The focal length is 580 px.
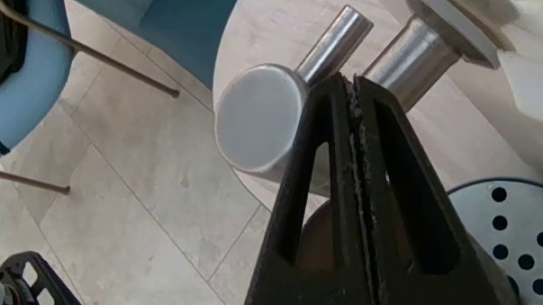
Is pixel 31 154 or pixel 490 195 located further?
pixel 31 154

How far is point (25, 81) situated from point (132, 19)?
466mm

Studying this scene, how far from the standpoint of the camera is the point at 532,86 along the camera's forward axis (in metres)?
0.126

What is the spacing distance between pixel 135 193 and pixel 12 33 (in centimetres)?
56.2

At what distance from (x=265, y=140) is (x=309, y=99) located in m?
0.015

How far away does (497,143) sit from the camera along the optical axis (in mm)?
366

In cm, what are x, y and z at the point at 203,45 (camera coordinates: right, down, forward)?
(-12.1, -19.3, 103.3)

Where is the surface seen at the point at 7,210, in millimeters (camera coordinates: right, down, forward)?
(-969, 208, 2185)

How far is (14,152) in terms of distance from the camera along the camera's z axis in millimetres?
2268

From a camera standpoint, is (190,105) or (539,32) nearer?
(539,32)

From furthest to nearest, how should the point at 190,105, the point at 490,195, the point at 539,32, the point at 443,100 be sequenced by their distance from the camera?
the point at 190,105 > the point at 443,100 > the point at 490,195 > the point at 539,32

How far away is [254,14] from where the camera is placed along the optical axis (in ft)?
1.744

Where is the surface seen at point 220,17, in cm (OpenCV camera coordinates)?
(-9.1, -24.2, 102.5)

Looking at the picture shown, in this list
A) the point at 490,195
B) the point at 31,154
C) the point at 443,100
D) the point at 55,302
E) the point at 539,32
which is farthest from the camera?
the point at 31,154

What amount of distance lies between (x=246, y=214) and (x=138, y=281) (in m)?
0.409

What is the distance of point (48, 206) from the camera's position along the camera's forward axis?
2019mm

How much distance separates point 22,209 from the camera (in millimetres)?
2121

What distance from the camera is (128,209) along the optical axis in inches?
68.88

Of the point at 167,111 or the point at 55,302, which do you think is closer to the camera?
the point at 55,302

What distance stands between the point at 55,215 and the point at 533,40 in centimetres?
202.4

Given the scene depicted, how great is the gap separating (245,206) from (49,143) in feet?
3.289

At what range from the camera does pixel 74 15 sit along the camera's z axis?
2.312m

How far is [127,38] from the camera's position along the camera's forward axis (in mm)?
2009
